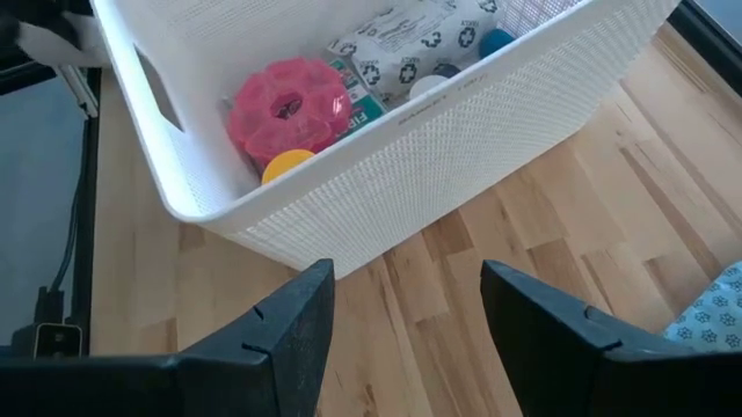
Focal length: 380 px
Operator: how much distance between gripper fingers and the red disc at (284,104)
(Unit: mm) Use a full sentence.
Robot: The gap between the jaw tips and the red disc at (284,104) is about 324 mm.
Operator: Is the blue patterned cloth at (713,313) higher or lower than the gripper's aim point in the wrist camera, and by what distance? (Unit: mm) Use a full sentence.
Robot: From the hand camera's perspective, the blue patterned cloth at (713,313) is offset from the gripper centerline by 124 mm down.
Operator: In the wrist view, how should the gripper be shifted to sit in line with the white lattice bin at (465,127)? (Unit: mm) Use a full sentence.
Robot: For a straight-on approach to the white lattice bin at (465,127), shift the end effector 43 mm to the right and 21 mm up.
Operator: Need the left-right offset of the blue patterned cloth at (713,313) wrt the fingertips. (Unit: mm) Use a full sentence.
Robot: Measured sideways from the fingers, the position of the blue patterned cloth at (713,313) is 252 mm to the right.
Operator: Is the white lattice bin at (465,127) beyond where the jaws end up after a 57 mm advance along their pointing direction? (Y/N)
Robot: Y.
